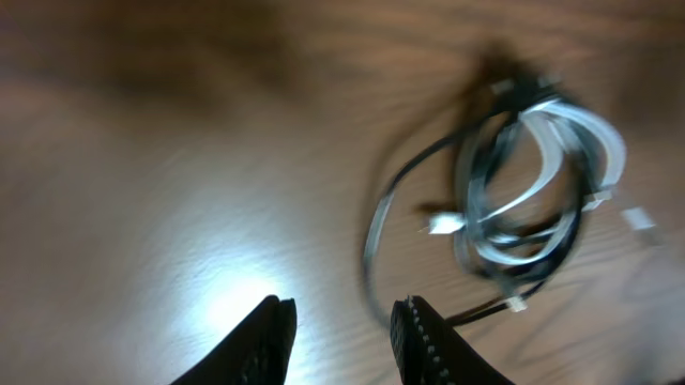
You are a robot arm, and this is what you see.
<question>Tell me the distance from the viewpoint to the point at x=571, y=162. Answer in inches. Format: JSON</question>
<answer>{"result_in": 10.0}</answer>
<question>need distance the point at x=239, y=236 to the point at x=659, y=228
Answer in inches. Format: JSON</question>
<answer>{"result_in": 15.2}</answer>
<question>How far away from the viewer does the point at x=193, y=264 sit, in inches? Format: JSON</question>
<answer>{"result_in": 6.4}</answer>
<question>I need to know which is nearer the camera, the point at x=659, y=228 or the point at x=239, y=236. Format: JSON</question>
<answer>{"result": "point at x=239, y=236"}</answer>
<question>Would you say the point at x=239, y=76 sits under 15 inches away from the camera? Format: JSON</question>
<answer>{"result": true}</answer>
